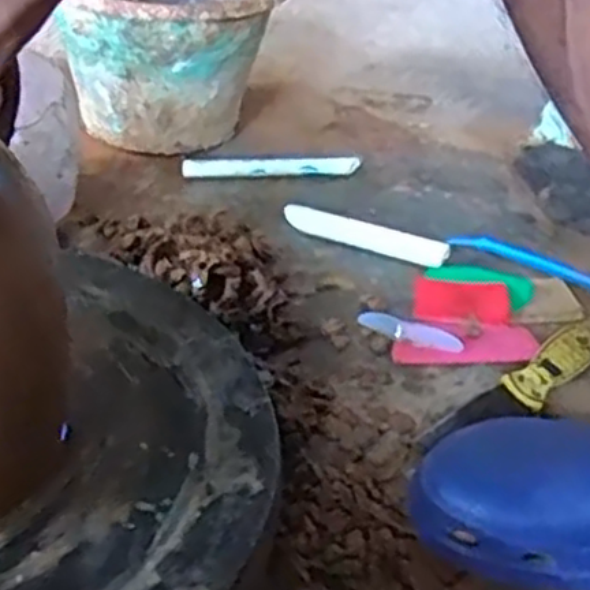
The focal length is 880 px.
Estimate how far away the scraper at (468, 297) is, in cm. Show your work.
Edges: (413, 297), (510, 307)
Actual span ≈ 7.8 cm
Span in pixels = √((510 - 413)² + (307 - 297)²) = 98 px
Depth = focal length · actual span / span in pixels = 880 · 7.8 / 98 = 70.0 cm
